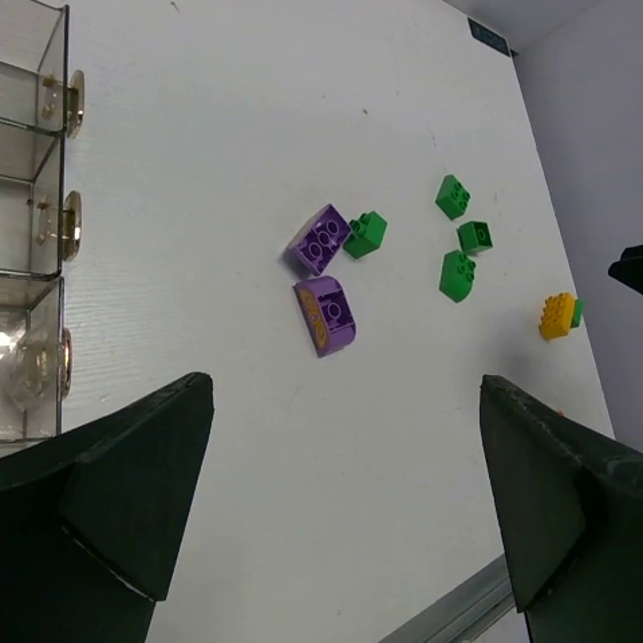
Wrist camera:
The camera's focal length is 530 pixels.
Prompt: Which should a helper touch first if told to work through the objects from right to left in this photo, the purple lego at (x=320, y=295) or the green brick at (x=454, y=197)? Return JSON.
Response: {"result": "the green brick"}

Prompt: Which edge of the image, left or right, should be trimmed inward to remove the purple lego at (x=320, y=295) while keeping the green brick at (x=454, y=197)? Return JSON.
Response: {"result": "left"}

